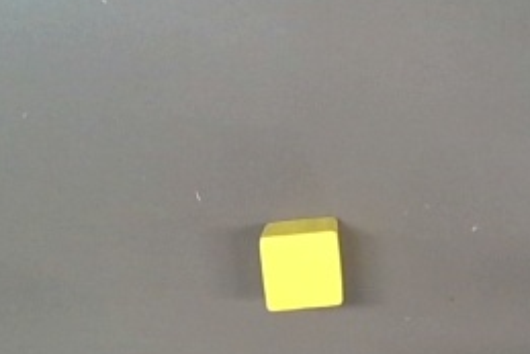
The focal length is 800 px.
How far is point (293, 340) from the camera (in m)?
0.569
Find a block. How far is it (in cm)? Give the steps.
Location: (301, 264)
Edges: (261, 268), (342, 261)
Span in pixels = √((342 - 261)² + (268 - 261)²) = 81 px
True span ≈ 5.2 cm
Depth = focal length · true span / span in pixels = 800 · 5.2 / 81 = 51.4 cm
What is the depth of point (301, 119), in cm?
53.7
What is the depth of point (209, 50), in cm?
52.8
